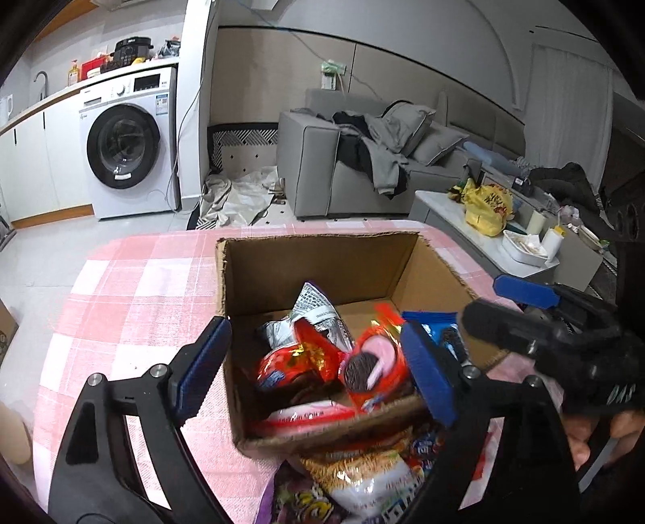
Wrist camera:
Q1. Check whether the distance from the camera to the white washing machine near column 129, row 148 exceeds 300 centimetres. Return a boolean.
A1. false

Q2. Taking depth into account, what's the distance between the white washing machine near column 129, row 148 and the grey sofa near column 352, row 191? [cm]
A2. 176 centimetres

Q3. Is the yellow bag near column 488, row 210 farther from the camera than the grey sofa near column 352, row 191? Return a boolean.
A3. false

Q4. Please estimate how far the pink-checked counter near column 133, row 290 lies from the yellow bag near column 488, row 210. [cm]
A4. Around 136 centimetres.

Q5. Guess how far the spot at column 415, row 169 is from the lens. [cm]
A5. Maybe 200 centimetres.

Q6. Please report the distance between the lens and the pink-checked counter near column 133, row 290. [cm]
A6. Roughly 30 centimetres.

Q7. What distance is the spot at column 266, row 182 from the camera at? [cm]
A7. The camera is 235 centimetres from the spot at column 266, row 182.

